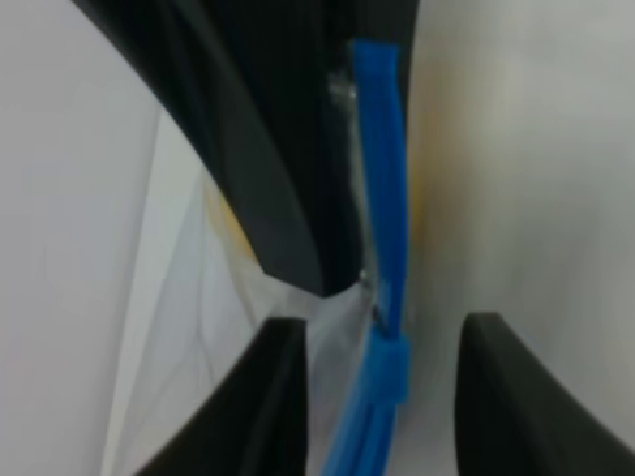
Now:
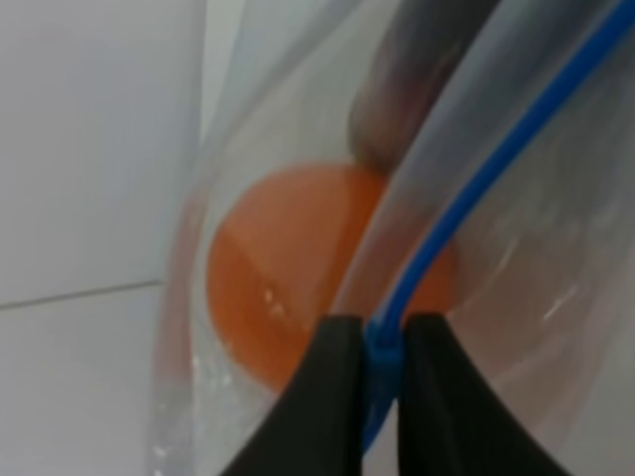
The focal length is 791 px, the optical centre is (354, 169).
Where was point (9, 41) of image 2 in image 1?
out of view
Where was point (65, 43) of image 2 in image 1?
out of view
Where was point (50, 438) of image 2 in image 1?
out of view
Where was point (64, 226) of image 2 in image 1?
out of view
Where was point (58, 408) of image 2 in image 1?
out of view
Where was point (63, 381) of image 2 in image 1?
out of view
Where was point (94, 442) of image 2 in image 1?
out of view
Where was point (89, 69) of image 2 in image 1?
out of view
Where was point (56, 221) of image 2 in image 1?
out of view
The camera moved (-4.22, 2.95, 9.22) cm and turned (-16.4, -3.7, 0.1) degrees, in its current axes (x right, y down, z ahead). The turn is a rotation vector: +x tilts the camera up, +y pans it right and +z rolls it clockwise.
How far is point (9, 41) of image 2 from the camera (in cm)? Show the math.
Match in image 1: out of view, so can't triangulate
Estimated depth ≈ 36.5 cm
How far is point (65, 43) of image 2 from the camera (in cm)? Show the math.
Match in image 1: out of view, so can't triangulate
Estimated depth ≈ 37.4 cm
